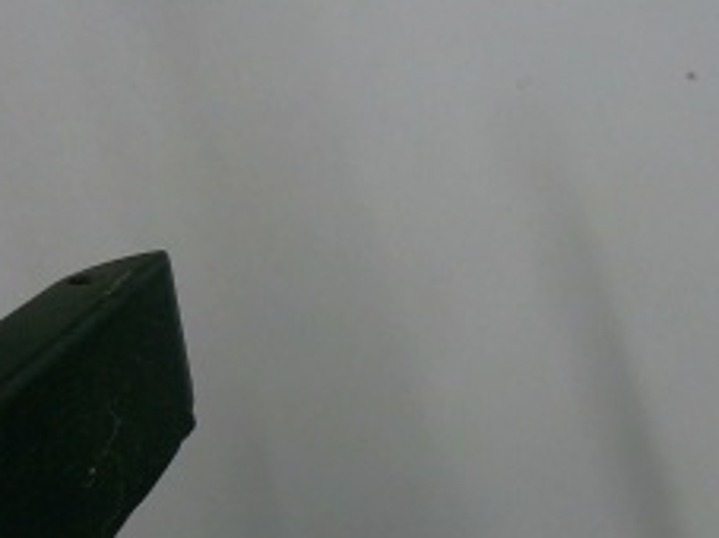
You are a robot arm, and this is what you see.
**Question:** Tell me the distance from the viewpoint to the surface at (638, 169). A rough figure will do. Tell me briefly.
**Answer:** Depth: 7 in.

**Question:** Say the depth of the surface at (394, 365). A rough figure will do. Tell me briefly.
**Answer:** 7 in, roughly.

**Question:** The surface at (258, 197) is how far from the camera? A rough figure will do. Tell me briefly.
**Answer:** The surface at (258, 197) sits about 8 in away.

